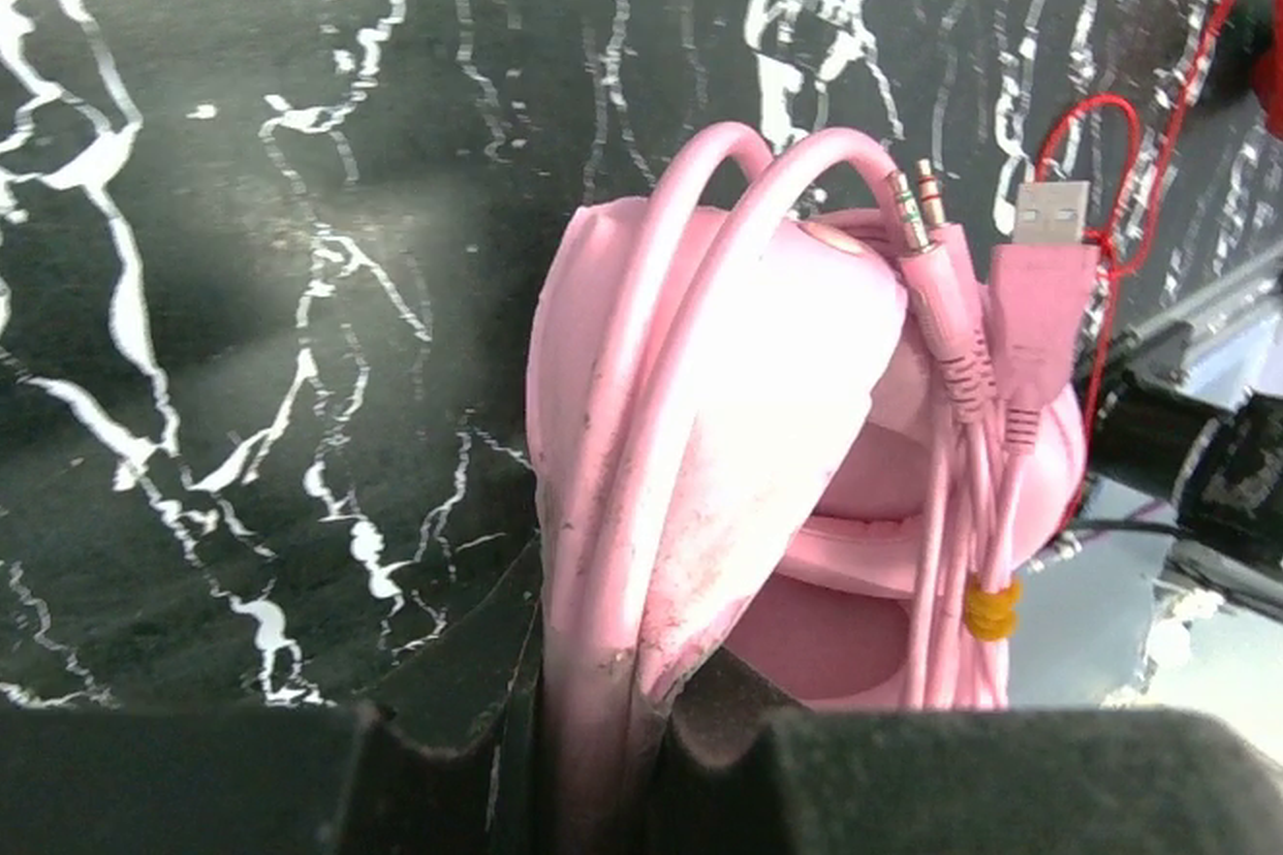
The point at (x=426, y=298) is 0.000 metres above the tabletop.
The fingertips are 0.097 metres off the tabletop.
